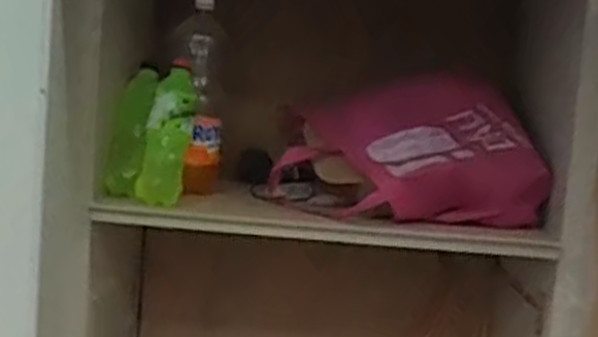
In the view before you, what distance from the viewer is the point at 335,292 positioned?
1479 millimetres

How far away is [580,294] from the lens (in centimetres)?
113.9

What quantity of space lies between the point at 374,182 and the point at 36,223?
17.81 inches

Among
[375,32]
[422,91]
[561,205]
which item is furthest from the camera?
[375,32]

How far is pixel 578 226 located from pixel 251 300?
0.67 metres

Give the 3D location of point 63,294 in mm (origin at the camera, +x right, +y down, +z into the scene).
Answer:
(-321, 172, 1130)

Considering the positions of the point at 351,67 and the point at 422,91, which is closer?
the point at 422,91

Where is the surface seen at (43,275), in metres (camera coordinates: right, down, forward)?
(-0.324, 0.136, 1.054)

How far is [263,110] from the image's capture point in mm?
1509

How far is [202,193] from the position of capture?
1338 millimetres

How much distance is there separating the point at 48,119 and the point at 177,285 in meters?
0.63

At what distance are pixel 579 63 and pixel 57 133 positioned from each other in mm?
694

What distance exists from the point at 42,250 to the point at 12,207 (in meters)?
0.07

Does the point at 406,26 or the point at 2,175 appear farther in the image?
the point at 406,26

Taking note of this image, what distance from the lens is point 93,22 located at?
3.667 feet

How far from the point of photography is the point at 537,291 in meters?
1.26

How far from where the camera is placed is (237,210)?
51.66 inches

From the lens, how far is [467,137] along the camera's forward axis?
124.6 centimetres

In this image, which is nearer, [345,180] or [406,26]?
[345,180]

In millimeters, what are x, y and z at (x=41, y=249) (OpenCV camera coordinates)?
(-318, 101, 1025)

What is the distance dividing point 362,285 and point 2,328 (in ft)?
2.08

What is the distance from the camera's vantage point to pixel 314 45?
5.744 ft

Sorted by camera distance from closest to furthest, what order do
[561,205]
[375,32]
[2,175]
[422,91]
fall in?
1. [2,175]
2. [561,205]
3. [422,91]
4. [375,32]
